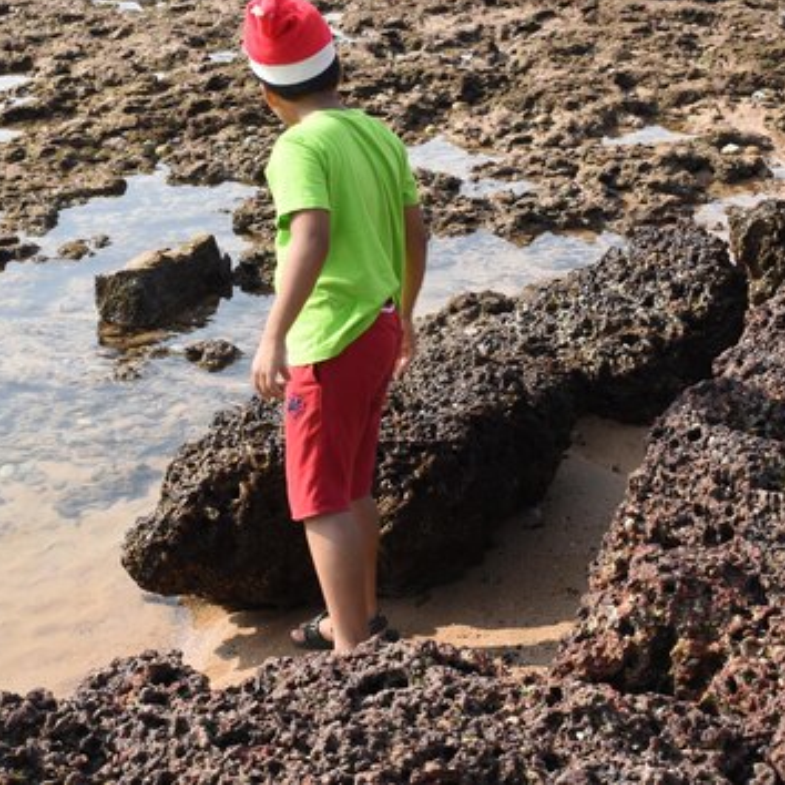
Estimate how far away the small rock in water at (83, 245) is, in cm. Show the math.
Edges: (55, 253), (111, 243)
True span ≈ 33.1 cm
Apparent span = √((111 - 55)² + (253 - 243)²) = 57 px
Focal length ≈ 1610 px
Depth = focal length × true span / apparent span = 1610 × 33.1 / 57 = 934.9 cm
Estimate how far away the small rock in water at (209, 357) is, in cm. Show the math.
Edges: (186, 360), (241, 351)
True span ≈ 27.6 cm
Apparent span = √((241 - 186)² + (360 - 351)²) = 56 px
Depth = focal length × true span / apparent span = 1610 × 27.6 / 56 = 793.5 cm
